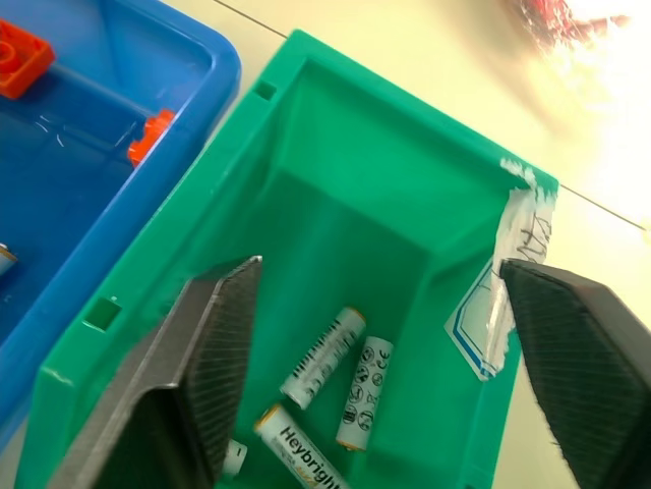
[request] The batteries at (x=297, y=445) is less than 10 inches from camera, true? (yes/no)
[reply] Yes.
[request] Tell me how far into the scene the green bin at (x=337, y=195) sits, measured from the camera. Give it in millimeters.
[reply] 221 millimeters.
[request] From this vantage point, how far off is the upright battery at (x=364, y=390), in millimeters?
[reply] 188 millimeters.
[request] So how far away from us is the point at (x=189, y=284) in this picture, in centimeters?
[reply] 7.5 centimeters.
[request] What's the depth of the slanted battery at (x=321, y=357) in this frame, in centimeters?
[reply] 18.7 centimeters.
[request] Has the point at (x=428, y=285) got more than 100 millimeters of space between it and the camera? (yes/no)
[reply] Yes.
